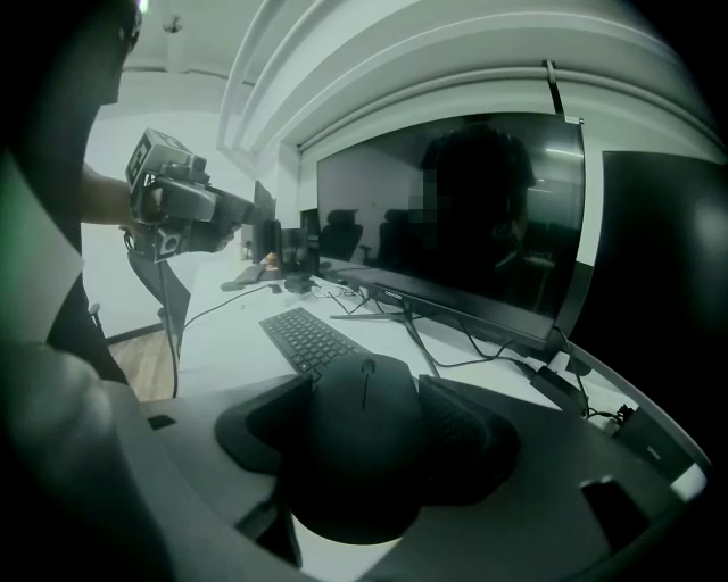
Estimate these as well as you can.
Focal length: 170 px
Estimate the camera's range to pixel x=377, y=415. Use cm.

8.1

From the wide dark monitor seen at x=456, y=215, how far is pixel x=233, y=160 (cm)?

251.4

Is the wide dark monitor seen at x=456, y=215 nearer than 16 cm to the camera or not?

No

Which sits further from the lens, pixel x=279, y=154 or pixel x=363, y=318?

pixel x=279, y=154

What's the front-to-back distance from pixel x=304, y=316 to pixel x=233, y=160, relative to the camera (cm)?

97.1

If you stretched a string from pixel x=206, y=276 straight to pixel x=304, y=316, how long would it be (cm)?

91.6

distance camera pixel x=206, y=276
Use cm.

83.8

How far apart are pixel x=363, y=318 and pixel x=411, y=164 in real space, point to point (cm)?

39.6

